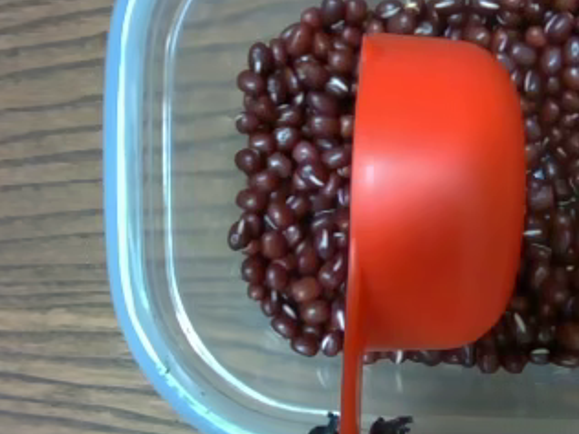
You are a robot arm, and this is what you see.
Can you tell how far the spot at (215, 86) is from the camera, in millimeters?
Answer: Around 194 millimeters.
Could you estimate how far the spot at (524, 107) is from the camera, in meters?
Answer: Around 0.146 meters.
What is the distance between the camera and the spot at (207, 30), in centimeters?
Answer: Around 19.6 centimeters.
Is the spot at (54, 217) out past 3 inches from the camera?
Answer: Yes.
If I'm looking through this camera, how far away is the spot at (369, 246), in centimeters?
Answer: Around 9.2 centimeters.
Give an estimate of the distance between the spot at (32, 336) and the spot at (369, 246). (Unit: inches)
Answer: Around 6.1 inches.
